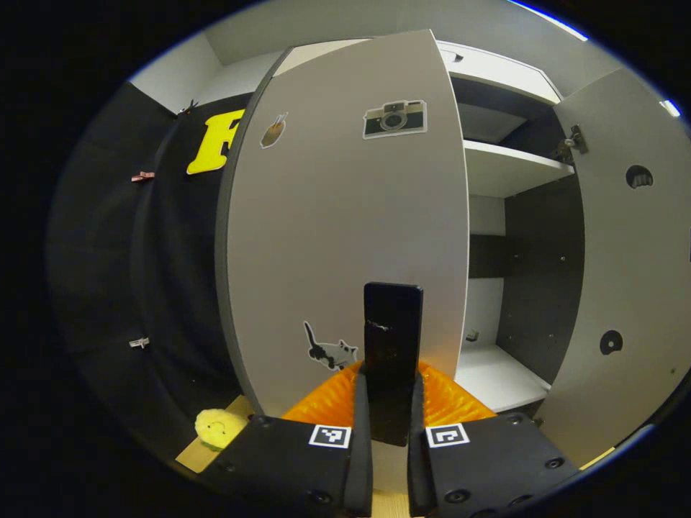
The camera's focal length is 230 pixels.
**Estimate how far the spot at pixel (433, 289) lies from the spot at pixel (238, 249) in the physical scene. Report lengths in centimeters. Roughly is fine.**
15

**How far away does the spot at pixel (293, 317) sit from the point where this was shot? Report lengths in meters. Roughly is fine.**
0.16

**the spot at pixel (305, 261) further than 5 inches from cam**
yes

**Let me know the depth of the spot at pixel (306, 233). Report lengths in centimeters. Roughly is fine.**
16

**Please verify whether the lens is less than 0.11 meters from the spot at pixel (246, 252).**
no

